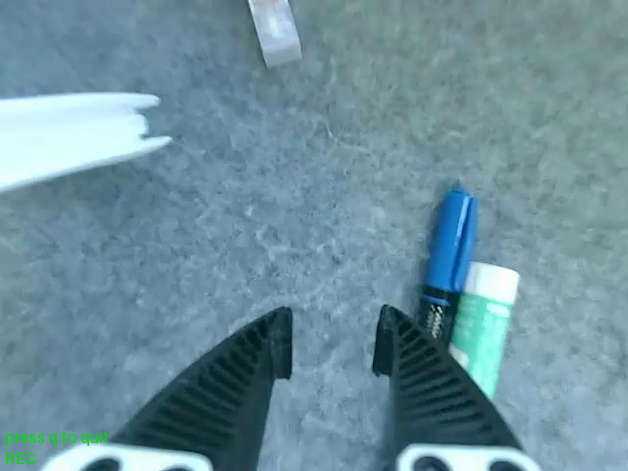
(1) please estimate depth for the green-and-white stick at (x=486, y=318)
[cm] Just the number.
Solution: 16.8
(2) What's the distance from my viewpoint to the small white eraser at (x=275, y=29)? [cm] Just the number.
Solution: 18.4
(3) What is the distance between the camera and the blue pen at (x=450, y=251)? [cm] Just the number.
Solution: 17.3
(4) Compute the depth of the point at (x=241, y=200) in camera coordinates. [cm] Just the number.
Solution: 18.7
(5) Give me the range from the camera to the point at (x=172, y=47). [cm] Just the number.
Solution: 19.6
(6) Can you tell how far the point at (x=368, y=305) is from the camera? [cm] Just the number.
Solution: 18.1
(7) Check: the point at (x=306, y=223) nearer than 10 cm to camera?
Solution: No.
